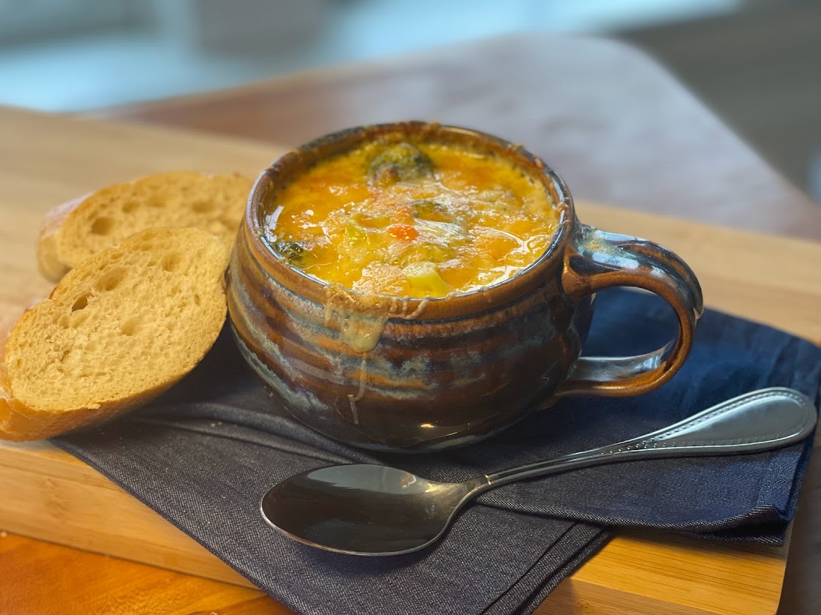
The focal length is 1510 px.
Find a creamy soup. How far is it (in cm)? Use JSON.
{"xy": [412, 219], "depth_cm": 50.7}
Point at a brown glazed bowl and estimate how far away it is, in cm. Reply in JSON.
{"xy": [445, 335], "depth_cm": 47.2}
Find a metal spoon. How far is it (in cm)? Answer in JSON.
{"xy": [433, 502], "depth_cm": 49.2}
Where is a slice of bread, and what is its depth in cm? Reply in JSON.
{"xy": [140, 214], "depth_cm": 58.9}
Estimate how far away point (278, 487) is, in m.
0.496
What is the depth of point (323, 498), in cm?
49.0
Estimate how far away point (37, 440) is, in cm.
51.8
